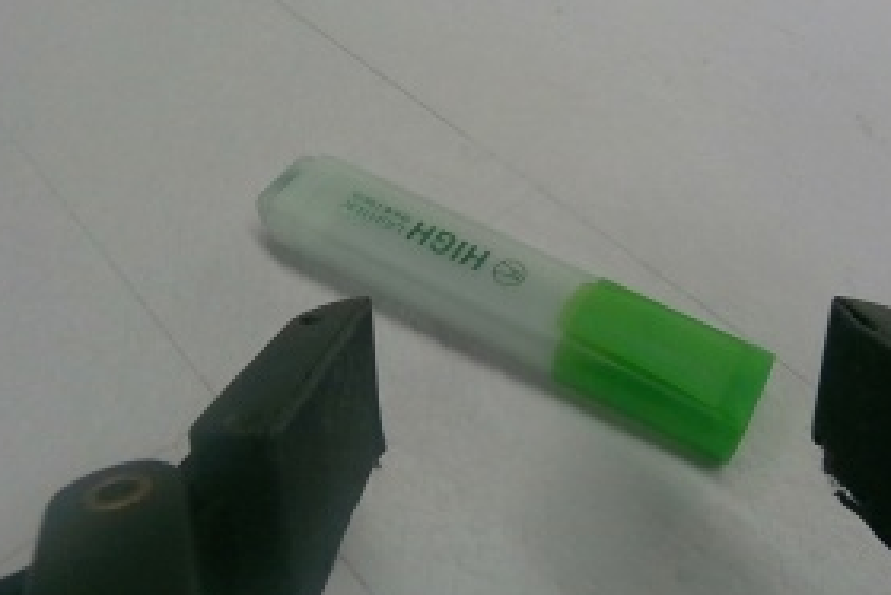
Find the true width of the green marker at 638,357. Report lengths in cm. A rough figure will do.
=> It's about 2 cm across.
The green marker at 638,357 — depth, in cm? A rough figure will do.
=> It's about 14 cm away.
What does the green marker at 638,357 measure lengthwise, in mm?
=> It measures roughly 118 mm.
